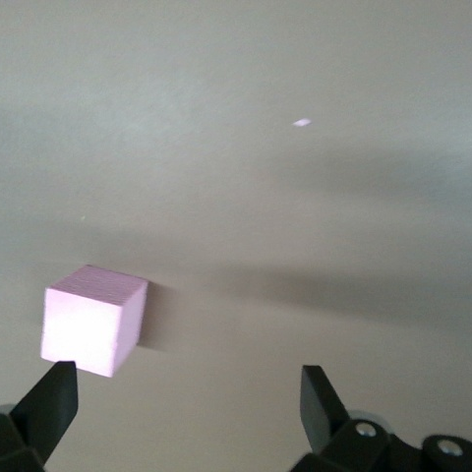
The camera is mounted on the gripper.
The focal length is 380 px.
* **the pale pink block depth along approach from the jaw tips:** 12 cm.
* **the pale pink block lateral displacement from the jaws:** Left 8 cm.
